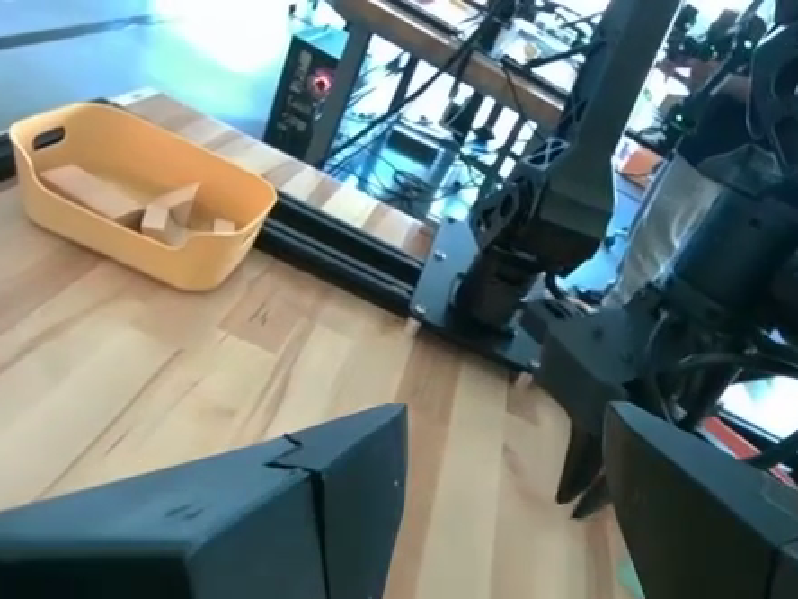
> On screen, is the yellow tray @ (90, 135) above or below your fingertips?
above
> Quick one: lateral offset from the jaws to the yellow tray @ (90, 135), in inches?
left: 10.9
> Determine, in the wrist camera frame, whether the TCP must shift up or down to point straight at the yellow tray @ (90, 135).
up
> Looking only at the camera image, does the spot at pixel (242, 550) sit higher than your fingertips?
no
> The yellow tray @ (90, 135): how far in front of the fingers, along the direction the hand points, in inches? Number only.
13.7
